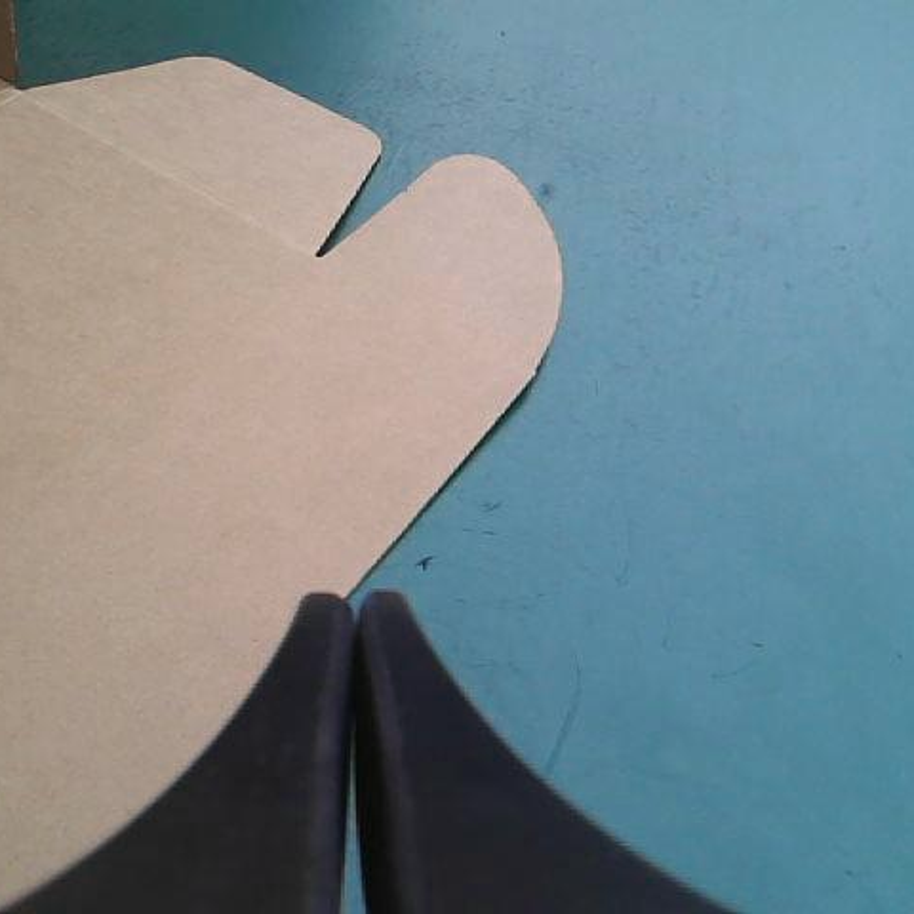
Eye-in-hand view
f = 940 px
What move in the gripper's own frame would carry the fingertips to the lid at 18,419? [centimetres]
Measured from the fingertips in the end effector's frame, the lid at 18,419 lies 11.0 centimeters left, 4.2 centimeters down and 19.4 centimeters forward.

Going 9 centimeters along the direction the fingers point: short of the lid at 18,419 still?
yes

